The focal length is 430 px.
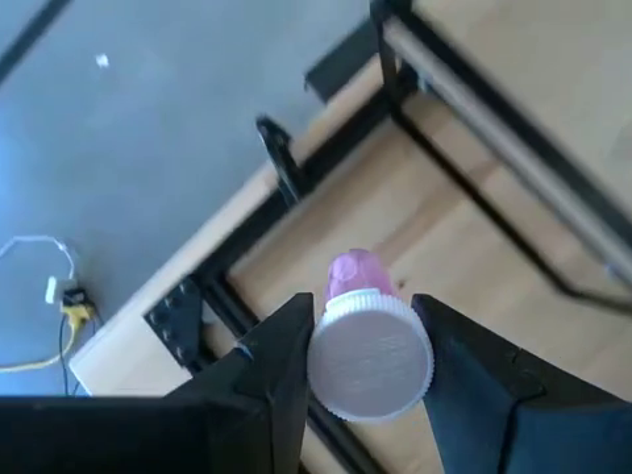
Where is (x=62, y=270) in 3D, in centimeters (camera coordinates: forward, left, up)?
(146.8, 85.9, -11.5)

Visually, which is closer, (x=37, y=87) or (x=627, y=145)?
(x=627, y=145)

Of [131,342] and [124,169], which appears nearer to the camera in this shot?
[131,342]

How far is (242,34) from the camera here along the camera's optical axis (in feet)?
4.31

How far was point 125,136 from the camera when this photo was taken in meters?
1.41

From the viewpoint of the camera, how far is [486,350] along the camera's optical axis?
72 mm

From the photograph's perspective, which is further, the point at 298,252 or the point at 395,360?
the point at 298,252

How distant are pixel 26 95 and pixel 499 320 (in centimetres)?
174.7

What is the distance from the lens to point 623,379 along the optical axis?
1.025 feet

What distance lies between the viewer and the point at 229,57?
1.32 m

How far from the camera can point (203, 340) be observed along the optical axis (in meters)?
0.38

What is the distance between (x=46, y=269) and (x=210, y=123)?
77.1cm

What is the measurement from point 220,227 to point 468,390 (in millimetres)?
319

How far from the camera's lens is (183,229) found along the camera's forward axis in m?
1.35

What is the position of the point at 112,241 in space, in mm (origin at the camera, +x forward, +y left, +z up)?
(1421, 668, -16)

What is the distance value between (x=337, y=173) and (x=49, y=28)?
1613 millimetres

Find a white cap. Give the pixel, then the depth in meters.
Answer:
[396,345], 0.088 meters

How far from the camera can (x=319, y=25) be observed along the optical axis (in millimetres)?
1250
